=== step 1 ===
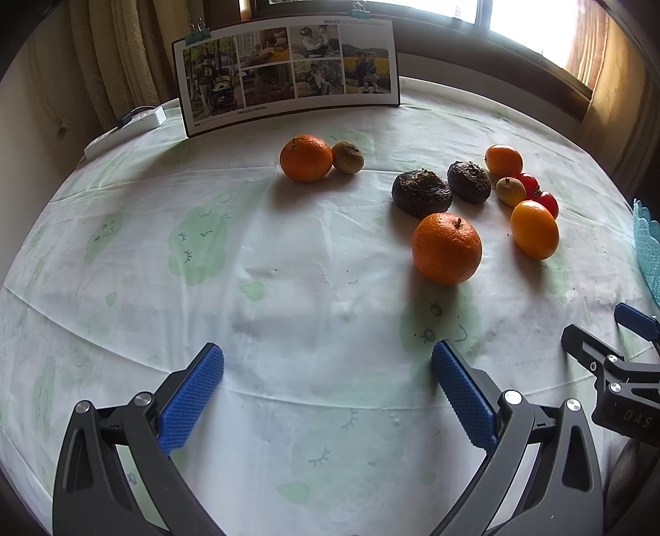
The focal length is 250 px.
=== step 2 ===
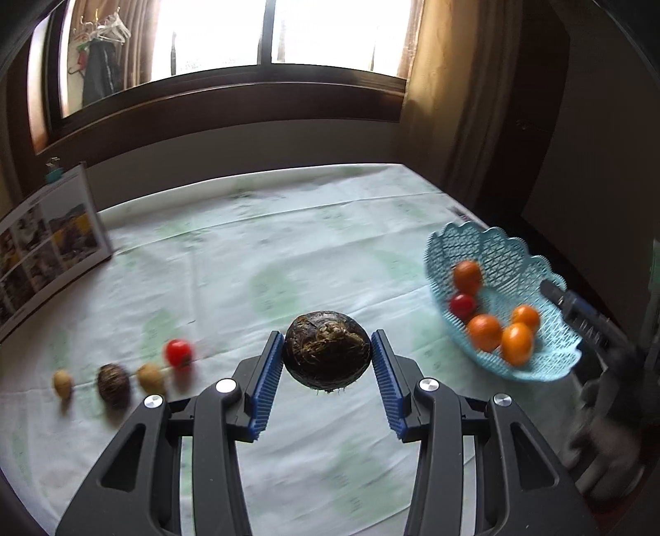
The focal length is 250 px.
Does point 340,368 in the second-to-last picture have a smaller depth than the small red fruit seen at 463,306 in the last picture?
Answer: yes
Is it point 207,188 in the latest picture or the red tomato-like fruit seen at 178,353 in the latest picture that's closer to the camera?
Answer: the red tomato-like fruit seen at 178,353 in the latest picture
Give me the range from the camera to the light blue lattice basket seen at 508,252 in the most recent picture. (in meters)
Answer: roughly 0.272 meters
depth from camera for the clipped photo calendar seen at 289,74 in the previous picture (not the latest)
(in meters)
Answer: roughly 0.241 meters
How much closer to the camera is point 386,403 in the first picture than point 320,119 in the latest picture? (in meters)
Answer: 0.551 meters
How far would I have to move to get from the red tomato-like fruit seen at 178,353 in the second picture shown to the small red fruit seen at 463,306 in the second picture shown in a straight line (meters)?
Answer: roughly 0.259 meters
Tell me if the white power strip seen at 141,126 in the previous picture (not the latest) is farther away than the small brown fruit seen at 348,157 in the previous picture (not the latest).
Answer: yes
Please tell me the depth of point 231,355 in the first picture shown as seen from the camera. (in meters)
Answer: roughly 0.111 meters
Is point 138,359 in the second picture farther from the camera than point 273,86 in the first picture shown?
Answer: no
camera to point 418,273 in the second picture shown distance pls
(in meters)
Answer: roughly 0.286 meters
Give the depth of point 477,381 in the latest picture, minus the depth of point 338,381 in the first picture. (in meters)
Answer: 0.084 meters
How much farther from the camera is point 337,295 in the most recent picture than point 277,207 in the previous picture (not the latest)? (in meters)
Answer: 0.085 meters
